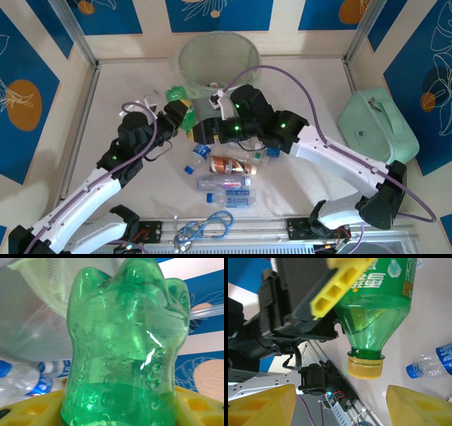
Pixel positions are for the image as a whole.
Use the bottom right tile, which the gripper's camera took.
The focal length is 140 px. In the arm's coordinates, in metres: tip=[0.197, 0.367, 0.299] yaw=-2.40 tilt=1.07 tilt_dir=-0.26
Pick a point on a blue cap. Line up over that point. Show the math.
Blue cap: pixel (413, 371)
Going straight down, the gripper lands at: (438, 393)
Offset right in the picture ≈ -0.030 m
Offset up in the picture ≈ 0.046 m
Picture right, in the arm's axes = (cos(yaw), sin(yaw)) = (cos(-2.40), sin(-2.40)) = (-0.737, -0.675)
Picture up, in the arm's axes = (-sin(yaw), cos(yaw)) = (0.675, -0.737)
Move = offset right * picture right + offset up * picture up = -0.030 * (-0.737, -0.675) + 0.046 * (0.675, -0.737) = (0.053, -0.014) m
Goal = tip + move = (0.197, 0.367) + (0.053, -0.014) = (0.250, 0.353) m
Length of the move = sqrt(0.053^2 + (-0.014)^2) = 0.055 m
Lined up before the move (within 0.02 m)? 0.055 >= 0.02, so no
